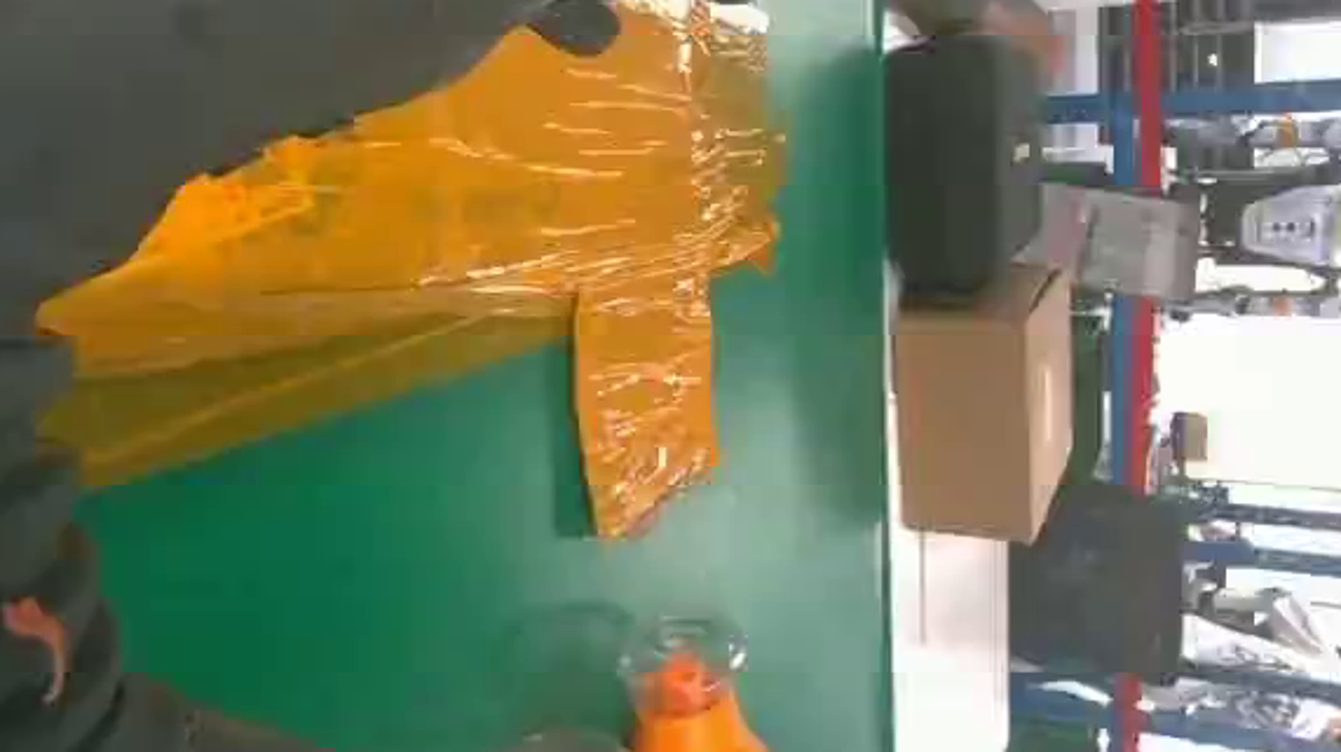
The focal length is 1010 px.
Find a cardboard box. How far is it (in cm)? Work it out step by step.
Location: (983, 354)
Endpoints: (982, 296), (986, 538)
Span in pixels = √((986 - 982)² + (538 - 296)²) = 242 px
Real span ≈ 21.4 cm
Distance = focal length · real span / span in pixels = 1010 · 21.4 / 242 = 89.3 cm
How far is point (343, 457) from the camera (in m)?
0.33
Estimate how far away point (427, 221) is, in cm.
36.3
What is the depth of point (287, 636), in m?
0.31
